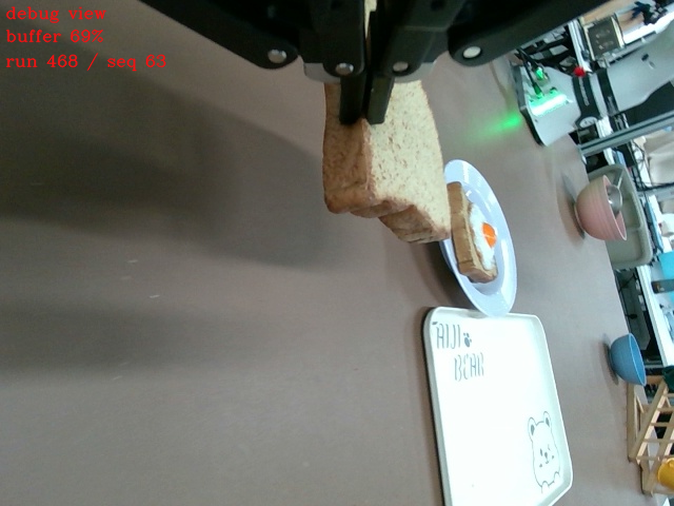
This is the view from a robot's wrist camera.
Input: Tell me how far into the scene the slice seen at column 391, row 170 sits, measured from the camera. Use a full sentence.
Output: The slice seen at column 391, row 170 has a depth from the camera of 169 mm.
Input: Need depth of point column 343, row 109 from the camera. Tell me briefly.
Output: Point column 343, row 109 sits 146 mm from the camera.
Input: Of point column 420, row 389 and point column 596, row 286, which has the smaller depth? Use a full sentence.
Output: Comparing point column 420, row 389 with point column 596, row 286, the nearer to the camera is point column 420, row 389.
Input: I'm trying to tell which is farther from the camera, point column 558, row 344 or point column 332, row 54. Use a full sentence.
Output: Of point column 558, row 344 and point column 332, row 54, the one farther from the camera is point column 558, row 344.
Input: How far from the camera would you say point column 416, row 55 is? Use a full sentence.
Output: The photo places point column 416, row 55 at a depth of 111 mm.
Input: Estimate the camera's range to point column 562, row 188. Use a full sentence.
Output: The distance from the camera to point column 562, row 188 is 1203 mm.
